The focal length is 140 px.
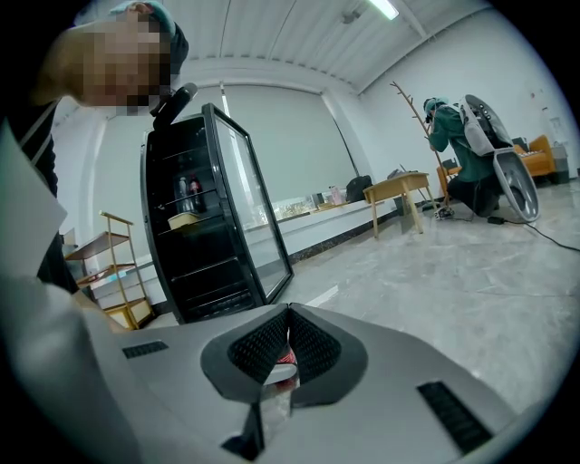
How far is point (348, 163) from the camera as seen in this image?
6.303 ft

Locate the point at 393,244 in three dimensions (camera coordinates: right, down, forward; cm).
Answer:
(72.7, 6.1, 82.6)

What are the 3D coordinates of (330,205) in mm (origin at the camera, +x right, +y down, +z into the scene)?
(448, -335, 1469)

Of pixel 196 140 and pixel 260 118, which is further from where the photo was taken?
pixel 260 118

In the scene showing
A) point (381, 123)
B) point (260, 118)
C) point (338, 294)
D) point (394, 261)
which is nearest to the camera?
point (338, 294)

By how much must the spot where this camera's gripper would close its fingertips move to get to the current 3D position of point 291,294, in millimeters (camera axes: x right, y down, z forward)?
(14, 244, 555)

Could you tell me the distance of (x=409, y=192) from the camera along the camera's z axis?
802 mm

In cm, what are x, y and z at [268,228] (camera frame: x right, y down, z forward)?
(-12.4, -3.8, 79.0)

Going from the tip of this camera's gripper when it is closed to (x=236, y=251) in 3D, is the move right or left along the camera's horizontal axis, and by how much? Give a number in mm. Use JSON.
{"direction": "left", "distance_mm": 195}

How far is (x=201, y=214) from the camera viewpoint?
73.6cm

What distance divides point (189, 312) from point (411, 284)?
902mm

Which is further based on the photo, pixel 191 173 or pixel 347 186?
pixel 347 186

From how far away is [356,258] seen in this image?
0.846 m

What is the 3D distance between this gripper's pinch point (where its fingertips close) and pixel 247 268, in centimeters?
43.9

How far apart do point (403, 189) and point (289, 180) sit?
1.111 meters

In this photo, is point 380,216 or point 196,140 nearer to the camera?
point 196,140

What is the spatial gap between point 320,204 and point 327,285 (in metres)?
1.093

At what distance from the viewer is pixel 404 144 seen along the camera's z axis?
5.902 feet

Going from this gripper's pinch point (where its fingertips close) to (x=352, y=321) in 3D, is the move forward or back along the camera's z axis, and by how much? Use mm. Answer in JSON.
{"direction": "back", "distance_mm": 31}

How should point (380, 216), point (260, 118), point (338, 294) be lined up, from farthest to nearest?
point (380, 216) > point (260, 118) > point (338, 294)

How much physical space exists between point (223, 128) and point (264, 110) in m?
1.328

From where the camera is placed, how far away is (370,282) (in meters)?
0.518

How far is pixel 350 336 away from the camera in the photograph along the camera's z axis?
6.1 cm

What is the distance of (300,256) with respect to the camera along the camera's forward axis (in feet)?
4.003

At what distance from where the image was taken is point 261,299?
0.516 meters

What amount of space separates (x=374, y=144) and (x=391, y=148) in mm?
545

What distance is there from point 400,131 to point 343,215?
7.425 feet
